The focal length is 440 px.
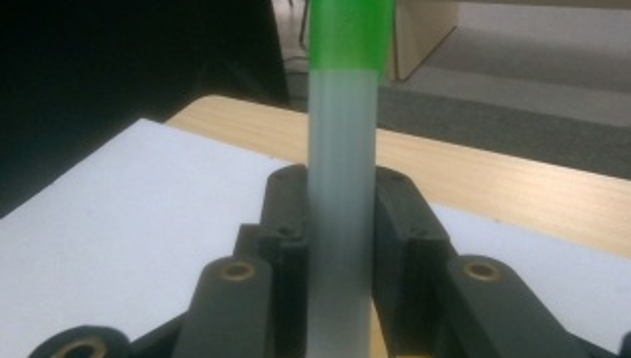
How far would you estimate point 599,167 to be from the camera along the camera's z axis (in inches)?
50.48

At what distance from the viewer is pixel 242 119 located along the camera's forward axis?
1.649 ft

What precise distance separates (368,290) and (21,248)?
0.380 m

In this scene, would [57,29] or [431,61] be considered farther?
[431,61]

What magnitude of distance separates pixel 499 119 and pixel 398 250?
61.92 inches

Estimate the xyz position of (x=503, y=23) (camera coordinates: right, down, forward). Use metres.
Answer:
(0.875, -0.728, 2.057)

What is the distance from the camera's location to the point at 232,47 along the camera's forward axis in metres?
1.190

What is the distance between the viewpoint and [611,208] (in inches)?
12.85

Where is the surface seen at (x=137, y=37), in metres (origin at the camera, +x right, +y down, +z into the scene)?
(-0.393, -0.313, 0.940)

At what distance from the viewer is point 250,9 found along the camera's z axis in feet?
3.941

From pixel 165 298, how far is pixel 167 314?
0.046 feet

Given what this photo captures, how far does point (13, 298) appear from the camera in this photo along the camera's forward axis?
1.054 ft

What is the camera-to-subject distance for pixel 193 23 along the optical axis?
41.76 inches

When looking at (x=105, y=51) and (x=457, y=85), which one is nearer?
(x=105, y=51)

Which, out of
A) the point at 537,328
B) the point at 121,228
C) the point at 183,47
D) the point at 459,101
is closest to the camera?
the point at 537,328

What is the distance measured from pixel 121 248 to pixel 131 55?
722mm

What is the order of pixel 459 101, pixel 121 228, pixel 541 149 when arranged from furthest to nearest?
pixel 459 101
pixel 541 149
pixel 121 228

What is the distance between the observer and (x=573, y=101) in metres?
1.518

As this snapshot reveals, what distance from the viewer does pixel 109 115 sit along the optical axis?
928mm

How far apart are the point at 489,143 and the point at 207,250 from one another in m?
1.280

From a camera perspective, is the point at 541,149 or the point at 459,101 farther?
the point at 459,101

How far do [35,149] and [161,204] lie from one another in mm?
589

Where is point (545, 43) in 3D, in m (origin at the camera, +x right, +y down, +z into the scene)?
(0.963, -0.570, 1.854)
